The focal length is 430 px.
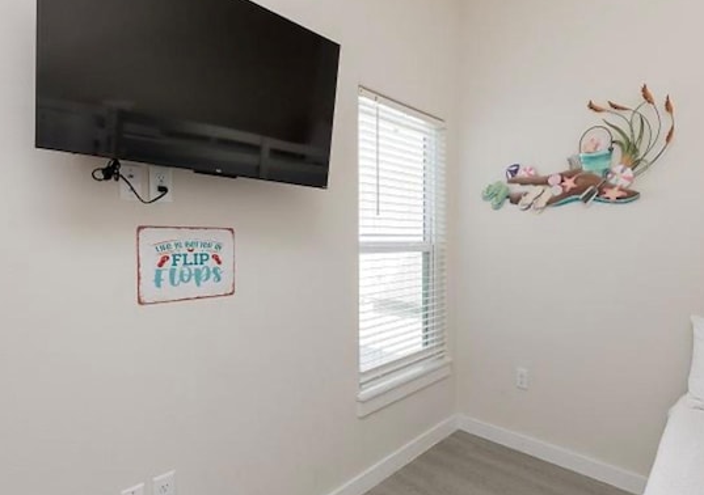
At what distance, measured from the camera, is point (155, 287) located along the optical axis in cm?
139

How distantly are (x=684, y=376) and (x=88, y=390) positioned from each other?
2.47 m

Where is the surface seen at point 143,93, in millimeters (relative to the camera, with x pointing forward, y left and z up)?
(1155, 572, 423)

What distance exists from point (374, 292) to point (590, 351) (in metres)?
1.20

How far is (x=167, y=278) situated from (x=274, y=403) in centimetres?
70

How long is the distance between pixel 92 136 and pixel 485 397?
253cm

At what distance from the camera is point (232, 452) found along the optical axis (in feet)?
5.32

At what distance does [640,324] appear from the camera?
217cm

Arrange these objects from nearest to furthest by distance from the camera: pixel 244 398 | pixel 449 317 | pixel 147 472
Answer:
pixel 147 472 → pixel 244 398 → pixel 449 317

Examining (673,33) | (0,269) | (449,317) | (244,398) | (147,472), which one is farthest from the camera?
(449,317)

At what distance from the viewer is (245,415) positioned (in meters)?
1.66

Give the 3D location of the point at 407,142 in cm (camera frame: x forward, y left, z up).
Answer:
(242, -31, 60)

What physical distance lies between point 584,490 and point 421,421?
845 mm

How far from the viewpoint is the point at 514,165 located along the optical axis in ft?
8.31

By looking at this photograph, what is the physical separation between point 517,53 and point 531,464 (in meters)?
2.34

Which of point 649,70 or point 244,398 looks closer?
point 244,398

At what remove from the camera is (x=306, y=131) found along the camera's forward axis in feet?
5.26

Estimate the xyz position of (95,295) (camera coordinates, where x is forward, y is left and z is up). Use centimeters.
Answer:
(126, 76, -14)

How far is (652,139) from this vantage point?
6.83ft

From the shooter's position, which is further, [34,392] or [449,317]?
[449,317]

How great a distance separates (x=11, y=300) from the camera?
1.12 meters

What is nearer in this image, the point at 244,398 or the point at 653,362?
the point at 244,398

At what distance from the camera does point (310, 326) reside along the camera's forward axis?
1.89 m
